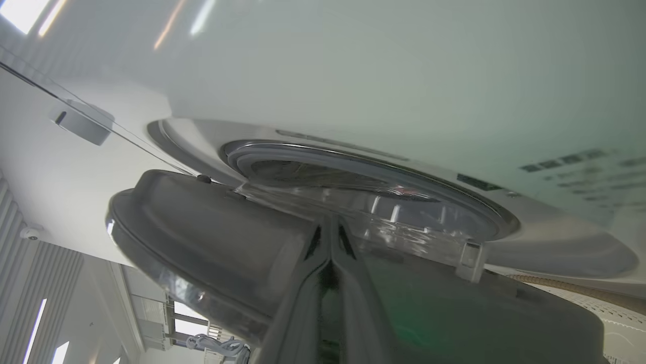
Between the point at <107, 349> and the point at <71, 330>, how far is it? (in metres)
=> 0.762 metres
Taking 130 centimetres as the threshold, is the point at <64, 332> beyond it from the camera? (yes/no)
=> yes
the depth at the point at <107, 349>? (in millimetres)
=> 2625 millimetres
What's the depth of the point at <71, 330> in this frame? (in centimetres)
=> 209.4 centimetres
